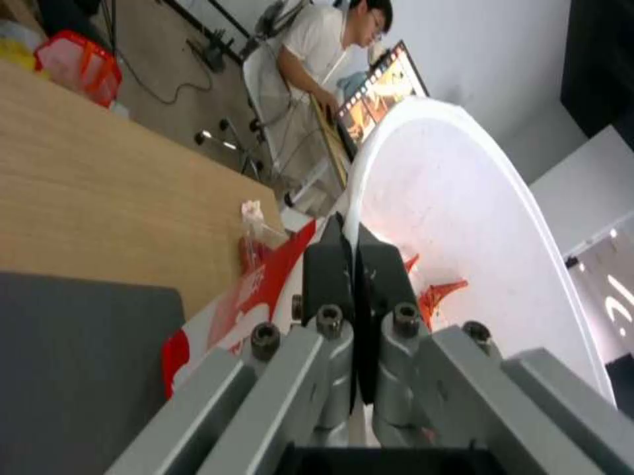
Q: How long would a straight line from the red-and-white bag @ (265,284) to pixel (140,234) be (m)?
A: 0.311
Q: Could you estimate how far pixel (255,49) is from the camera (m)?
A: 2.006
Q: Tell me if the red-and-white bag @ (265,284) is farther away than pixel (99,173).
A: No
Q: Please verify whether the lens is less than 0.2 meters from pixel (291,353).
A: Yes
Q: What is the true 3D distance from pixel (291,353) to pixel (435,164) (m)?
A: 0.158
